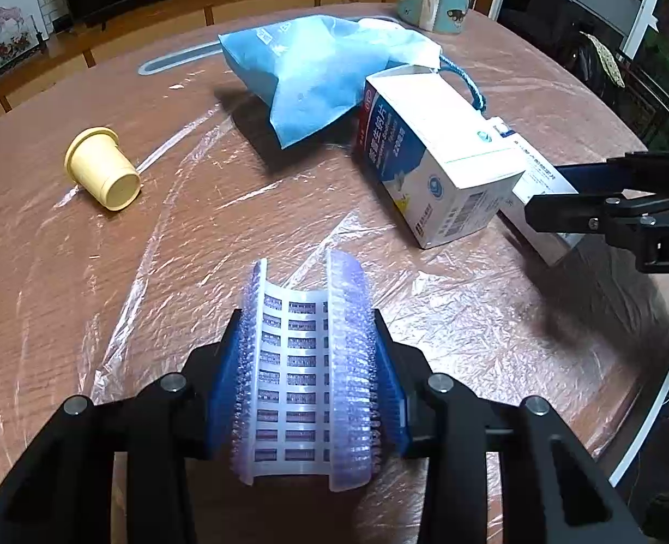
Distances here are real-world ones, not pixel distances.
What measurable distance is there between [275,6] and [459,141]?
1.684 metres

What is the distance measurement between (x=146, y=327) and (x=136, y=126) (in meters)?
0.141

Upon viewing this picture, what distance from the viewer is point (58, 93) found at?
19.9 cm

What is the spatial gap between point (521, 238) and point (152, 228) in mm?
191

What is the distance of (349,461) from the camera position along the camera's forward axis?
0.073 metres

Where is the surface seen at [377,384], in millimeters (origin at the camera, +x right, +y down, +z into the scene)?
(12, 31, 89)

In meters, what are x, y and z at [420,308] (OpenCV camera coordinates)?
(0.037, 0.016, 0.139)

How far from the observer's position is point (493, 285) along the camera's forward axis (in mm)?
147

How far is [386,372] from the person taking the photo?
8.5cm

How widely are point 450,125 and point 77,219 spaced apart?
19.5cm

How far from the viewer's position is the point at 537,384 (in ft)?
0.412

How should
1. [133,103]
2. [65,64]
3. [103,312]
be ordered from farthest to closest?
[65,64] → [133,103] → [103,312]

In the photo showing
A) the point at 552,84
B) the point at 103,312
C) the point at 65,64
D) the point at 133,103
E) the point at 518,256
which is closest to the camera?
the point at 103,312

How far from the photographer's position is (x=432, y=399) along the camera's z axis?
0.247 ft

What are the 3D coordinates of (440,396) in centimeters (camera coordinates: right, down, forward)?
(2.6, 3.0, 7.5)

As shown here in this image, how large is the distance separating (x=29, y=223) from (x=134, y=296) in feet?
0.333

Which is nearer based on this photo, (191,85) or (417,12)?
(191,85)

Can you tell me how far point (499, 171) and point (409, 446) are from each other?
108 mm

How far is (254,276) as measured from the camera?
0.341 feet

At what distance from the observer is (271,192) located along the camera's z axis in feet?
0.523

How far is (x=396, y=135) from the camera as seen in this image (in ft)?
0.454

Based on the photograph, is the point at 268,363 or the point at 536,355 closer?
the point at 268,363

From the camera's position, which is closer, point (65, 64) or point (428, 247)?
point (428, 247)
